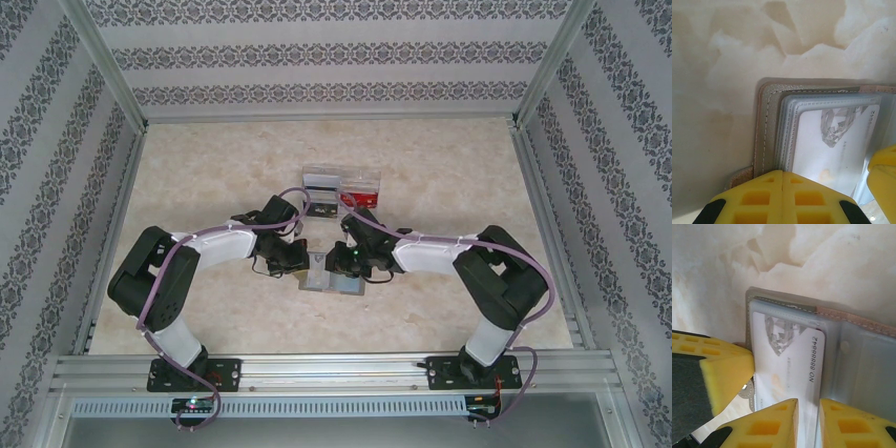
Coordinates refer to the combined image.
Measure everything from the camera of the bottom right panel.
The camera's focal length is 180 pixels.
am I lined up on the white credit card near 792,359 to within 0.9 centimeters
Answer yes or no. no
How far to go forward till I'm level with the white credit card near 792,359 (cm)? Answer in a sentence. The fingertips would draw even with the white credit card near 792,359 after a forward move of 1.9 centimeters.
